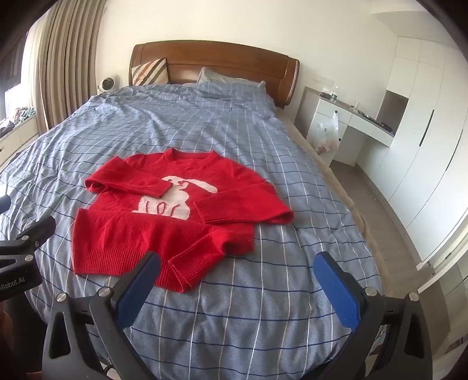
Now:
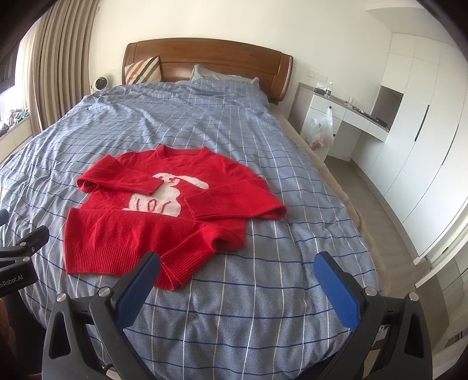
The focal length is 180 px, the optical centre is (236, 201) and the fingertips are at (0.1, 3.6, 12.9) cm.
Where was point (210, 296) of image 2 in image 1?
[219, 298]
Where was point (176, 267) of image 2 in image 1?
[186, 269]
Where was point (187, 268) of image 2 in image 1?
[196, 271]
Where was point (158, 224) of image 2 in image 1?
[168, 227]
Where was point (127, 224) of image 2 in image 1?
[136, 226]
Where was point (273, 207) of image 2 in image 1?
[281, 212]
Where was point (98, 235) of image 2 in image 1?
[107, 236]
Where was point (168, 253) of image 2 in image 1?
[178, 256]
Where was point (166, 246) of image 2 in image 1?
[176, 249]
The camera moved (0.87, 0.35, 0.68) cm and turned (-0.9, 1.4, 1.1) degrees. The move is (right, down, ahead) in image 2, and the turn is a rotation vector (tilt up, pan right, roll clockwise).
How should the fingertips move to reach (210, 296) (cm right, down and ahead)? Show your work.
In image 1: (219, 298)
Lens distortion: too large to triangulate
Estimated depth ≈ 23.9 cm
Right of the camera ≈ -3.8 cm
Down from the camera ≈ 14.1 cm
Offset = (right, down, depth) − fingertips = (-3.8, 14.1, 23.9) − (0.1, 3.6, 12.9) = (-3.9, 10.5, 11.0) cm
Would closing now pinch that exact spot? no
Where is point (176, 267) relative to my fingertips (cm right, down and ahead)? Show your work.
In image 1: (186, 269)
Lens distortion: small
Corrected for the turn = (186, 269) rotated by (0.9, -1.4, -1.1) degrees = (183, 267)
Disparity in x = 183 − 176 = 7 px, too small to triangulate
Estimated depth ≈ 24.4 cm
Right of the camera ≈ -8.8 cm
Down from the camera ≈ 9.8 cm
Offset = (right, down, depth) − fingertips = (-8.8, 9.8, 24.4) − (0.1, 3.6, 12.9) = (-8.9, 6.2, 11.5) cm
Would closing now pinch that exact spot? no
